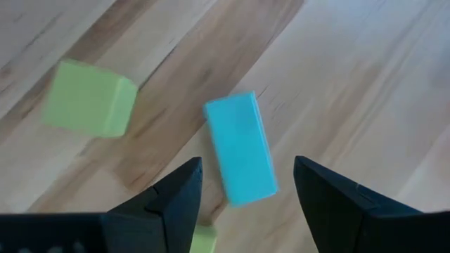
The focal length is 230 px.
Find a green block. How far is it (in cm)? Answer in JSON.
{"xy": [91, 98], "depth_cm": 10.5}
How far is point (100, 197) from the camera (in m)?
0.13
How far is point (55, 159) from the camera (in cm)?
12.9
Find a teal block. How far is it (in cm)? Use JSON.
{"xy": [232, 112], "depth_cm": 12.9}
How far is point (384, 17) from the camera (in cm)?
16.2
